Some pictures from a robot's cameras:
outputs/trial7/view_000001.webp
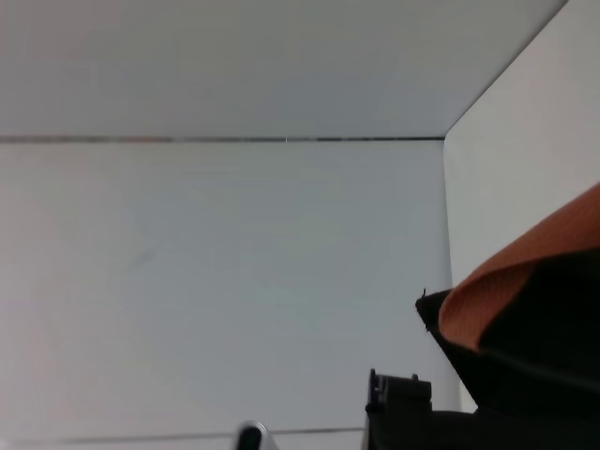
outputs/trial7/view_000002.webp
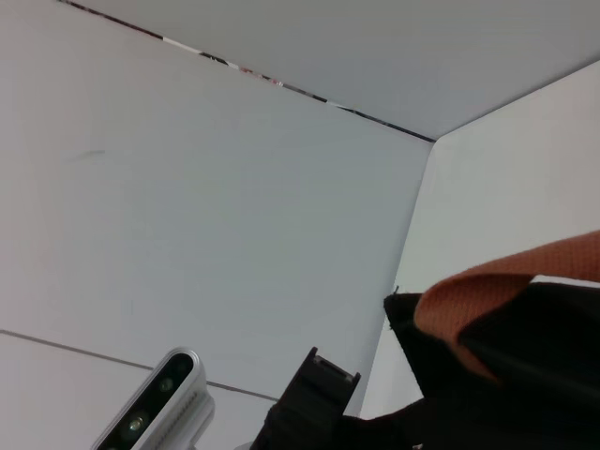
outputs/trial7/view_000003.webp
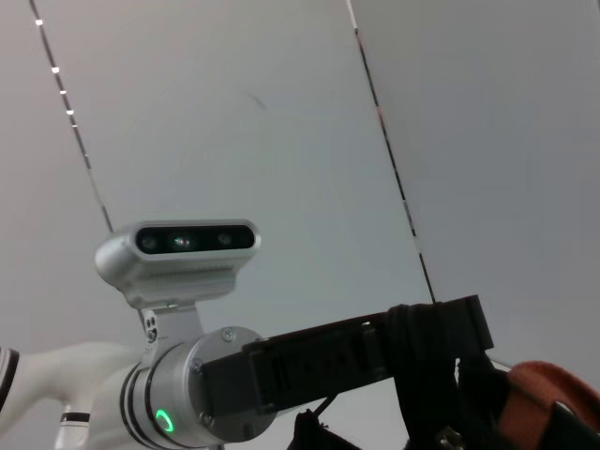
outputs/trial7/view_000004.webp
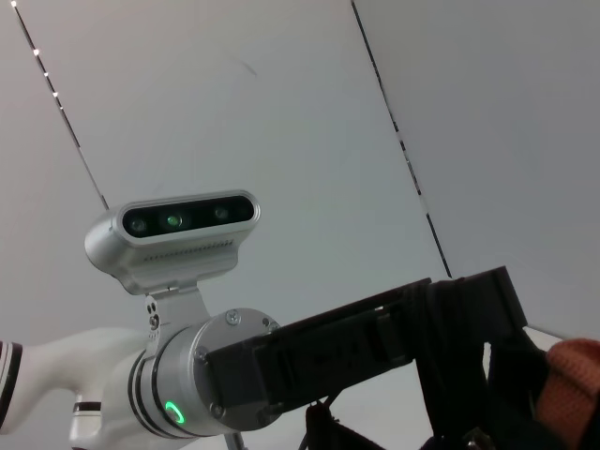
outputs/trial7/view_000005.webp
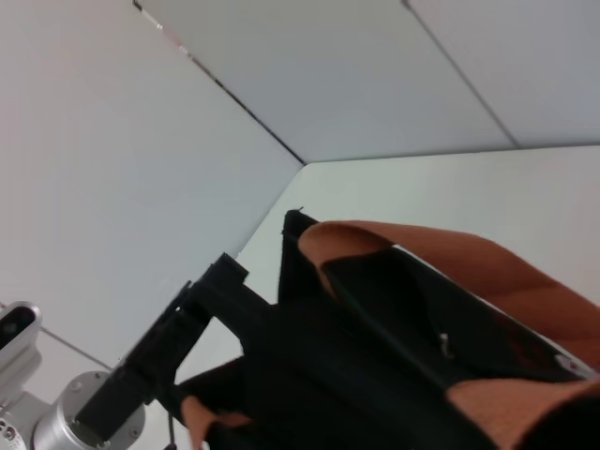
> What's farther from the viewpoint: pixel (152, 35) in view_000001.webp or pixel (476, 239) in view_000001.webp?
I'd go with pixel (476, 239) in view_000001.webp.
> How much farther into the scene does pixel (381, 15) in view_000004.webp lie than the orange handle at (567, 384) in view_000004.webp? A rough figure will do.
Something like 0.57 m.
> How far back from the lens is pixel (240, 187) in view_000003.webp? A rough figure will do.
0.77 m.
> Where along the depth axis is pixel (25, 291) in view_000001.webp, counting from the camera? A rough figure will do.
Roughly 0.74 m.
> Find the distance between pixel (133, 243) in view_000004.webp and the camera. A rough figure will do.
Roughly 0.25 m.
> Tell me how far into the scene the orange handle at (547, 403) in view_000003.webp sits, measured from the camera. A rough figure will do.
Estimated at 0.16 m.
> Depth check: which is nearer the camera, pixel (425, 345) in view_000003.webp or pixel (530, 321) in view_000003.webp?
Pixel (425, 345) in view_000003.webp is nearer the lens.
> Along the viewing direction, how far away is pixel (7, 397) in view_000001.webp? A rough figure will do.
Looks like 0.72 m.
